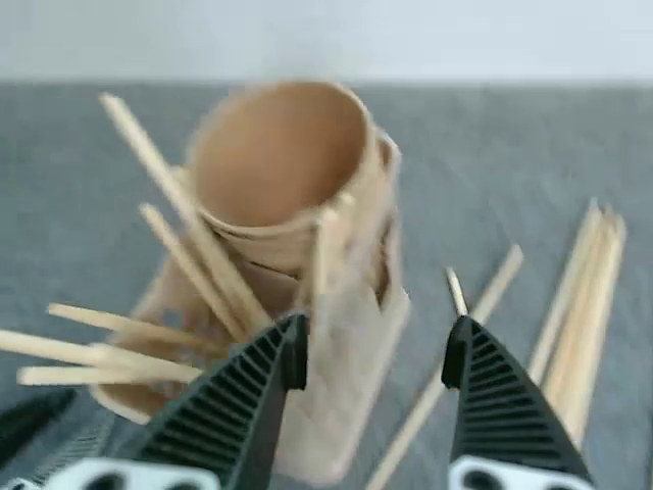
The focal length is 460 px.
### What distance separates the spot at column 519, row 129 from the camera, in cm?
It's 41.7 centimetres away.

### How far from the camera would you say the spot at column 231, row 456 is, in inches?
Close to 3.2 inches.

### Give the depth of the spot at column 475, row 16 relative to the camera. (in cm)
Approximately 39.6 centimetres.

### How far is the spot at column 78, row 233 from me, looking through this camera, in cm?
It's 46.6 centimetres away.

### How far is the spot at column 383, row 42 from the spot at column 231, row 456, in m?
That's roughly 0.427 metres.

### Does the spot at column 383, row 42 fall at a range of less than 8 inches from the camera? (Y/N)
N.

